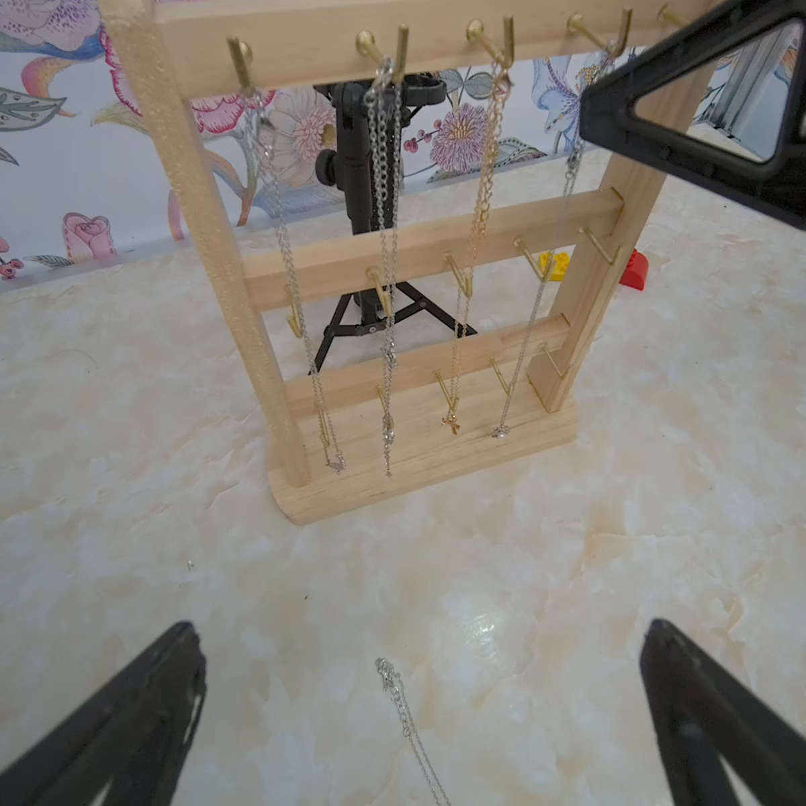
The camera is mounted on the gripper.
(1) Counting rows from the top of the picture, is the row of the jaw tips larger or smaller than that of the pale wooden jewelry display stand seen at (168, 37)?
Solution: Larger
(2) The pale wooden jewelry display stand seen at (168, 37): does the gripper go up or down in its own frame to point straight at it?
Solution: Up
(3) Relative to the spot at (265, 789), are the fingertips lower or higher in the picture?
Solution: Higher
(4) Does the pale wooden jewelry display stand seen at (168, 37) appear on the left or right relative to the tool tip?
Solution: Left
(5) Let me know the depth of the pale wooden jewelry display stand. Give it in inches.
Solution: 5.3 inches
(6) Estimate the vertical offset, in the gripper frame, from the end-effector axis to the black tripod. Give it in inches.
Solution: Up 3.0 inches
